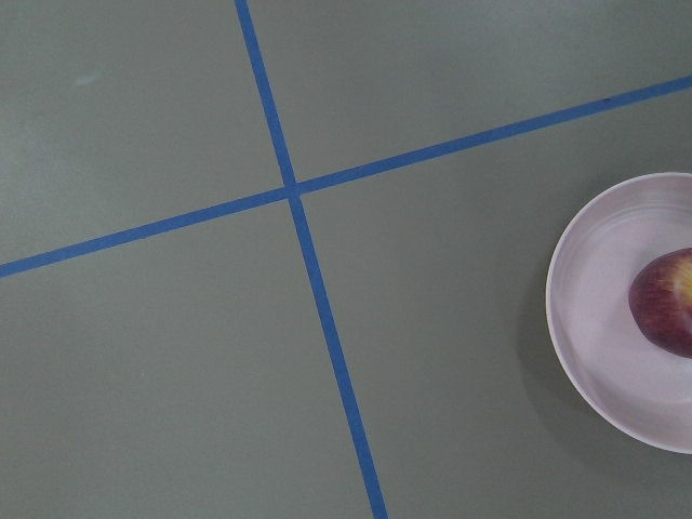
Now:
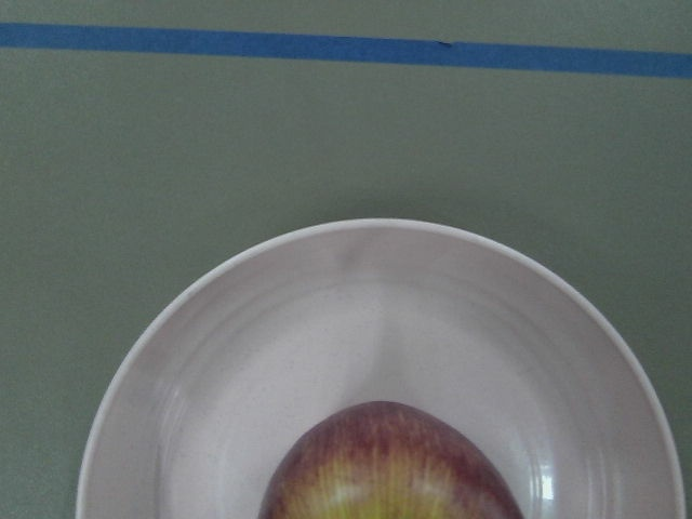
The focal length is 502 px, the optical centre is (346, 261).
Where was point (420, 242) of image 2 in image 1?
[648, 184]
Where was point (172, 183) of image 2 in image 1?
[510, 201]
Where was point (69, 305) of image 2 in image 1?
[485, 274]
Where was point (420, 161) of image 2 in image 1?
[619, 154]
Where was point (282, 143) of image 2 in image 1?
[553, 166]
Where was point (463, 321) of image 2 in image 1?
[673, 216]
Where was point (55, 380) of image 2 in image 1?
[492, 311]
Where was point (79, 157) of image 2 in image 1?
[462, 204]
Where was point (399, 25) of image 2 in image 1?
[584, 98]
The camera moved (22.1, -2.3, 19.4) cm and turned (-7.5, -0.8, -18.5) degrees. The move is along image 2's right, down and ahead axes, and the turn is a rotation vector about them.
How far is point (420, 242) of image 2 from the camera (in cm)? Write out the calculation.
Match in image 1: (648, 184)
Lens distortion: small
Corrected for the turn = (648, 184) rotated by (7.5, 0.8, 18.5) degrees = (682, 220)
Parallax in x = 682 - 420 = 262 px
Pixels from centre = 682 - 346 = 336 px
Depth = (focal length * move right - pixels from centre * move ahead) / parallax = (502 * 22.1 - 336 * 19.4) / 262 = (11094.2 - 6518.4) / 262 = 4575.8 / 262 = 17.5 cm
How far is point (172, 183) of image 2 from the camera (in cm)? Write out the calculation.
Match in image 1: (510, 201)
Lens distortion: small
Corrected for the turn = (510, 201) rotated by (7.5, 0.8, 18.5) degrees = (542, 192)
Parallax in x = 542 - 172 = 370 px
Pixels from centre = 542 - 346 = 196 px
Depth = (focal length * move right - pixels from centre * move ahead) / parallax = (502 * 22.1 - 196 * 19.4) / 370 = (11094.2 - 3802.4) / 370 = 7291.8 / 370 = 19.7 cm
